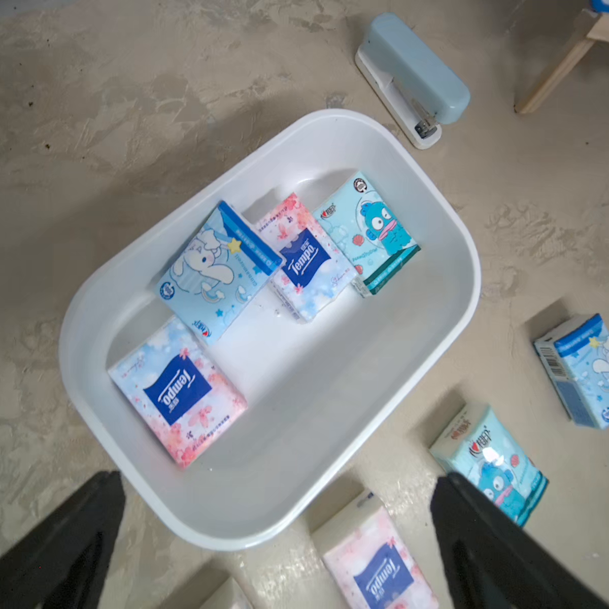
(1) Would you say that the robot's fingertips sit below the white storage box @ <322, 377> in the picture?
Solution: Yes.
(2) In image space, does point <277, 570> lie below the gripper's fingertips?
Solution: Yes.
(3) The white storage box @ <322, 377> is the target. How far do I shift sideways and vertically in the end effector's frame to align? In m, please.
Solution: You'd move 0.030 m to the right and 0.079 m down.
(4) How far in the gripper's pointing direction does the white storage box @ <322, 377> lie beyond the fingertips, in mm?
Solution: 140 mm ahead.
